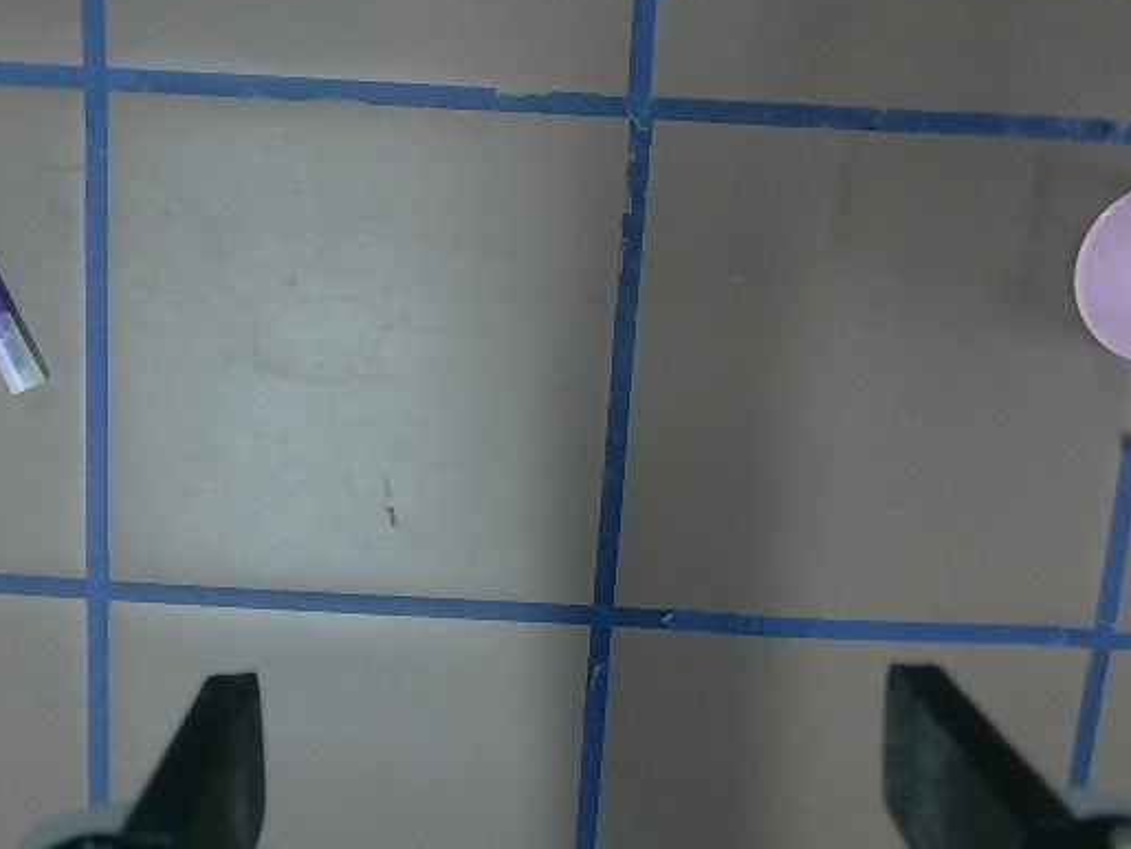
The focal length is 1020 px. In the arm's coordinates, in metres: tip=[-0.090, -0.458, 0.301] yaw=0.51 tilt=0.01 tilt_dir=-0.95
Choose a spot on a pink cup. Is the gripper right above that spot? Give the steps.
Pink cup: pixel (1129, 278)
Going straight down, the gripper lands at: (518, 365)
Error right in the picture ≈ 0.253 m
Error up in the picture ≈ 0.037 m
Picture right, in the arm's axes = (cos(yaw), sin(yaw)) = (cos(0.51), sin(0.51)) = (0.873, 0.488)
Picture up, in the arm's axes = (-sin(yaw), cos(yaw)) = (-0.488, 0.873)
Move = error right × picture right + error up × picture up = 0.253 × (0.873, 0.488) + 0.037 × (-0.488, 0.873) = (0.203, 0.156) m
Target = tip + move = (-0.090, -0.458) + (0.203, 0.156) = (0.113, -0.302) m
Distance to move = √(0.203² + 0.156²) = 0.256 m
Lined up (within 0.02 m)? 0.256 ≥ 0.02, so no
